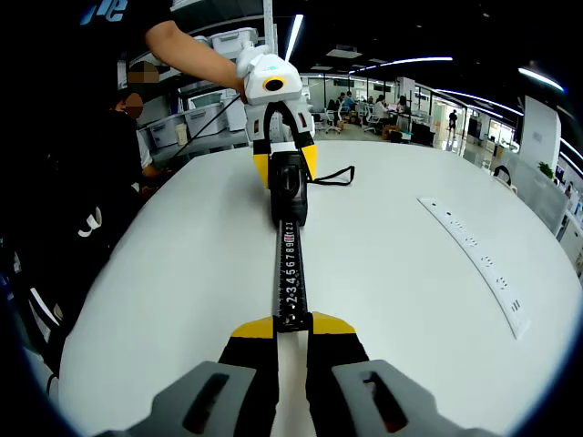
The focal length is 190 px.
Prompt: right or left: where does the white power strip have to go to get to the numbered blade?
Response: Left

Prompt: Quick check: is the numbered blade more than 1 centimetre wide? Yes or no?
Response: Yes

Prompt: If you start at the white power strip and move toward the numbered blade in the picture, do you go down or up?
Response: Down

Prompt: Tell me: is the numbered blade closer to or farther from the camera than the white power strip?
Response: Closer

